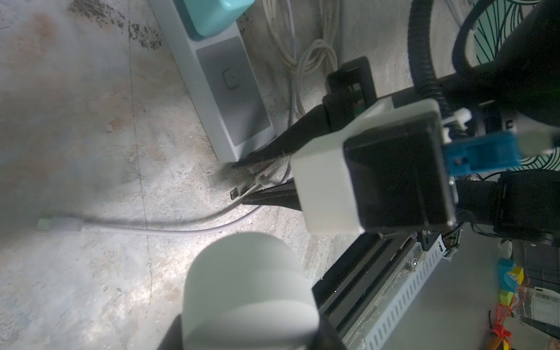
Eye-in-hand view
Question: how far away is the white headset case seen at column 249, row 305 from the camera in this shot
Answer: around 6.6 cm

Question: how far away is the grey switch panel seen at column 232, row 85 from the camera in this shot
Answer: around 18.3 cm

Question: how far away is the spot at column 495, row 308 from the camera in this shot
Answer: around 66.6 cm

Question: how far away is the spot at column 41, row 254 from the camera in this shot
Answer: around 13.9 cm

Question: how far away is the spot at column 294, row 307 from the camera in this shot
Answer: around 7.1 cm

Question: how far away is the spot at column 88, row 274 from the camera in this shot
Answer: around 15.5 cm

